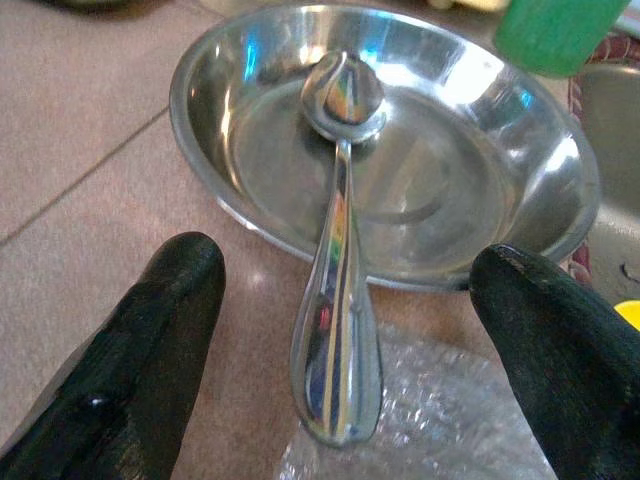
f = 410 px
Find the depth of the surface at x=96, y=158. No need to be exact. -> 16 centimeters
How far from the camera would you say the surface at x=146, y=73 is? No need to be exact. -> 19 centimeters
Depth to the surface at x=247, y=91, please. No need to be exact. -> 18 centimeters
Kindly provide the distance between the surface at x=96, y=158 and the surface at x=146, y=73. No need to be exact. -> 6 centimeters
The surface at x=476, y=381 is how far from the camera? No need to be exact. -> 11 centimeters
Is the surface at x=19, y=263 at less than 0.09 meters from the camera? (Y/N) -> N
